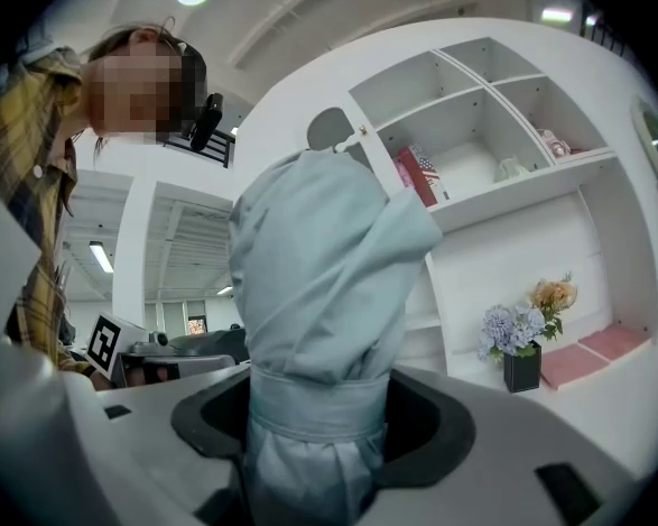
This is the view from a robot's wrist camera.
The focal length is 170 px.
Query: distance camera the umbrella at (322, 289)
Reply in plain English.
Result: From where the picture was taken, the umbrella at (322, 289) is about 0.06m away.
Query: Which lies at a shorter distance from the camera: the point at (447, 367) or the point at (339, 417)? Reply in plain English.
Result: Comparing the point at (447, 367) with the point at (339, 417), the nearer to the camera is the point at (339, 417).
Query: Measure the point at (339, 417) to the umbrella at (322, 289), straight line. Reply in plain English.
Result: A string stretched from the point at (339, 417) to the umbrella at (322, 289) would measure 0.06m.
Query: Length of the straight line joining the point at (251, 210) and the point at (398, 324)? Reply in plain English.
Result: Straight-line distance, the point at (251, 210) to the point at (398, 324): 0.09m.
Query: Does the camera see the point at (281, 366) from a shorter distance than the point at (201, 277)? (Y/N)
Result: Y
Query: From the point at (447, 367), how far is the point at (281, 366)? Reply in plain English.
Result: A straight line from the point at (447, 367) to the point at (281, 366) would be 0.43m long.
